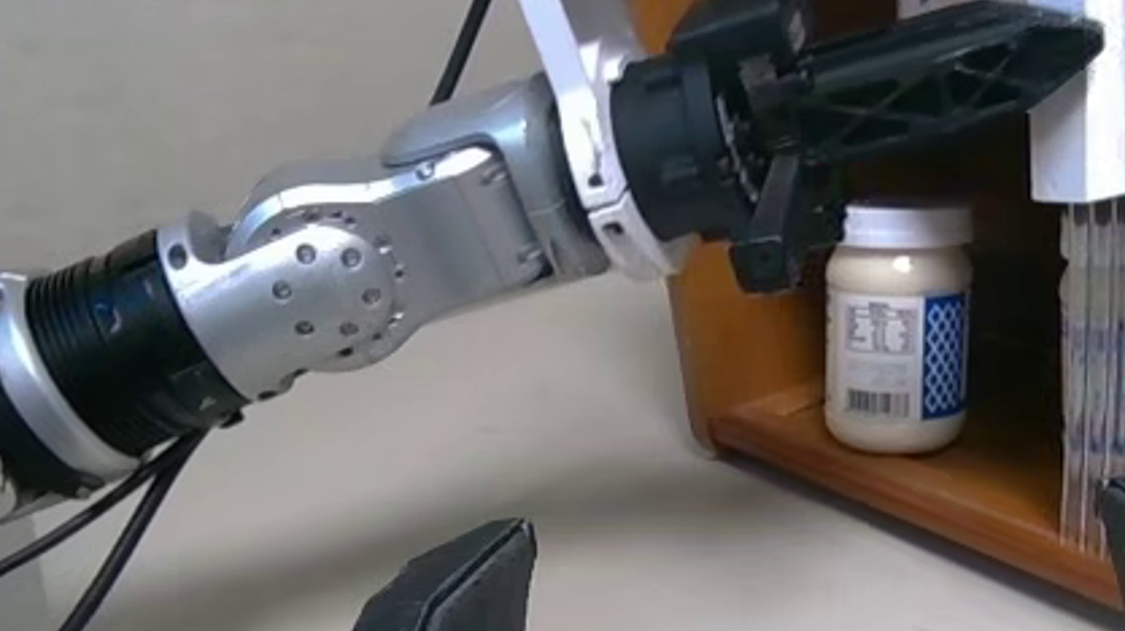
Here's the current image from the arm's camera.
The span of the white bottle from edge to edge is 0.050 meters.
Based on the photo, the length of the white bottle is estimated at 0.088 meters.
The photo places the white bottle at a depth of 0.377 meters.
